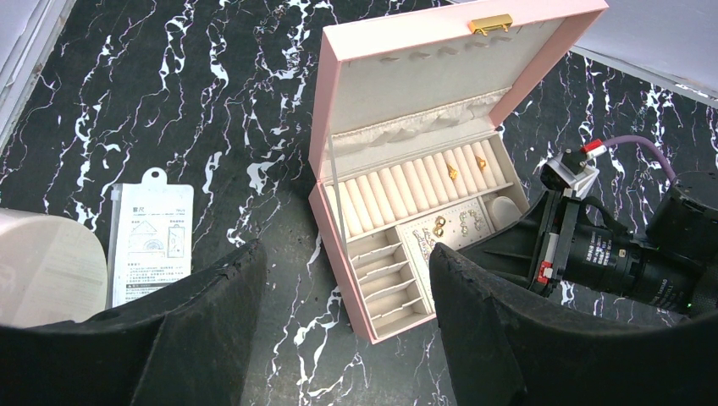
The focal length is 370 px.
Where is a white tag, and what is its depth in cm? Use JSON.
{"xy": [151, 234], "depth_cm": 39.3}
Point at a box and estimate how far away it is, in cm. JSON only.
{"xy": [429, 72], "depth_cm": 30.4}
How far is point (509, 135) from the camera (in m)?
0.536
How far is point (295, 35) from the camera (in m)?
0.485
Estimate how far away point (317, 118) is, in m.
0.299
